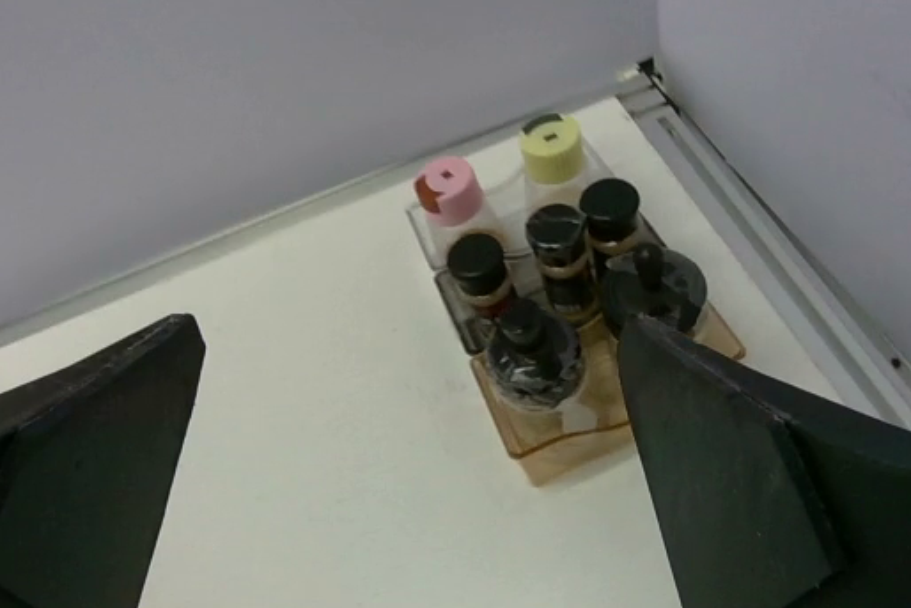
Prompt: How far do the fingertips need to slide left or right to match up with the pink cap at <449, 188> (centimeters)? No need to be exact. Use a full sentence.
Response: The arm's lateral step to align the jaws with the pink cap at <449, 188> is 3 cm right.

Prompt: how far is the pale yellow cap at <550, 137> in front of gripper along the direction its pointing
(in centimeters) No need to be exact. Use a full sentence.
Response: Ignoring sideways offset, the pale yellow cap at <550, 137> is ahead of the fingertips along the gripper's axis by 31 cm.

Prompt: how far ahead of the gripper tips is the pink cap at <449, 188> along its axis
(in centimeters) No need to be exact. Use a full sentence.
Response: The forward offset of the pink cap at <449, 188> from the gripper's fingertips along the gripper's pointing direction is 29 cm.

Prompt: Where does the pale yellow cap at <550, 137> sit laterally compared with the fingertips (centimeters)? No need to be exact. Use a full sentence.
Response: The lateral offset of the pale yellow cap at <550, 137> from the gripper fingertips is 11 cm right.

